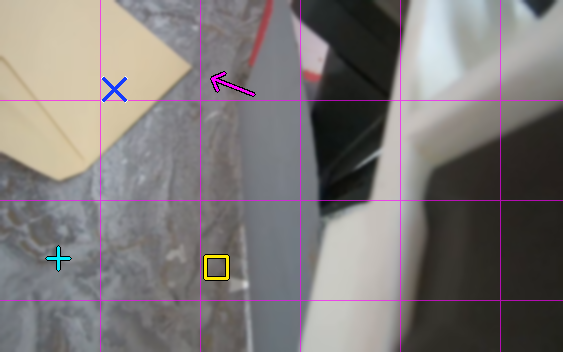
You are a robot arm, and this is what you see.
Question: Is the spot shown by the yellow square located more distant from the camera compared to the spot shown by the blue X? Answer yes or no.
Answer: no

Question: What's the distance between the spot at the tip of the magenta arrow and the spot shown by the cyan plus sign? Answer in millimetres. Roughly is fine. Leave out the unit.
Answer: 161

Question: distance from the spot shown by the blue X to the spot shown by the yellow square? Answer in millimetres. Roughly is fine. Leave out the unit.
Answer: 156

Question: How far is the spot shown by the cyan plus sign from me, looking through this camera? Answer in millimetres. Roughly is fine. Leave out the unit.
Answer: 253

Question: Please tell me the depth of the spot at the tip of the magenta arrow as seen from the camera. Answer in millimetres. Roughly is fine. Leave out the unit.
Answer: 282

